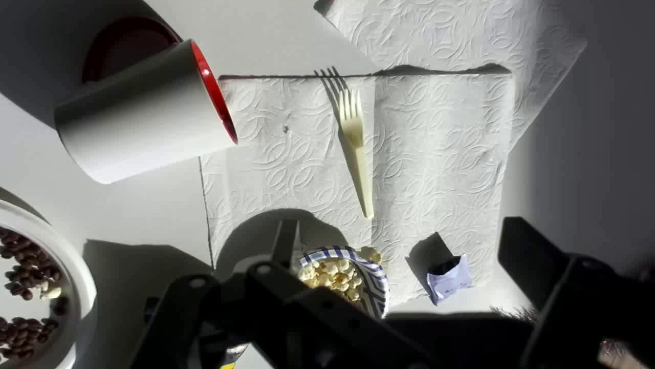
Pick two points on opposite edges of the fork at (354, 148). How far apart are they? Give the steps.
Physical size ≈ 14.2 cm
Edge pixels: (347, 89), (363, 213)
Size in the image = √((363 - 347)² + (213 - 89)²) = 125 px
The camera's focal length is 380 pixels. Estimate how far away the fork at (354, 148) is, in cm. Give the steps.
Depth = focal length · physical size / size in the image = 380 · 14.2 / 125 = 43.2 cm
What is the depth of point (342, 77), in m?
0.385
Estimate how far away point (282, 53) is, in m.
0.362
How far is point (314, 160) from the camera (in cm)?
40.3
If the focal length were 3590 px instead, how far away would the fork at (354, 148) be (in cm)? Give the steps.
Depth = focal length · physical size / size in the image = 3590 · 14.2 / 125 = 407.8 cm
